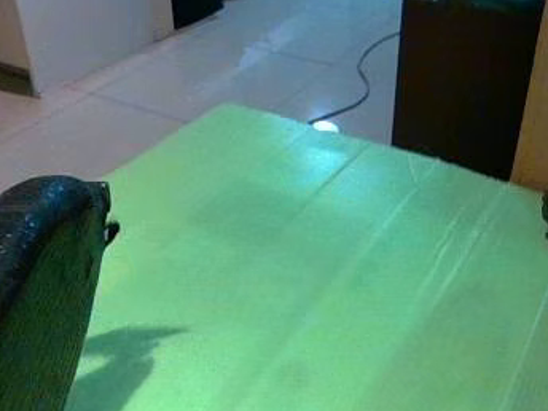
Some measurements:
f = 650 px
3D distance between the spot at pixel (228, 260) and the spot at pixel (448, 376): 16.4 cm
the spot at pixel (354, 376) or the spot at pixel (228, 260) nearer camera: the spot at pixel (354, 376)
the spot at pixel (277, 174) distance from lens: 53.5 cm
